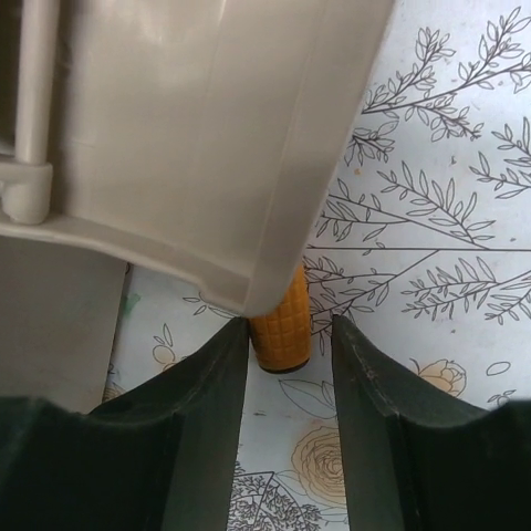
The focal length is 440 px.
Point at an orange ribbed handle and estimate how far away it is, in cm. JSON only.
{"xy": [279, 332], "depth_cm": 14.2}
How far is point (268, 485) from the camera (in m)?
0.189
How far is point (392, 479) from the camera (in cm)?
6.0
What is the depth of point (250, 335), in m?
0.148
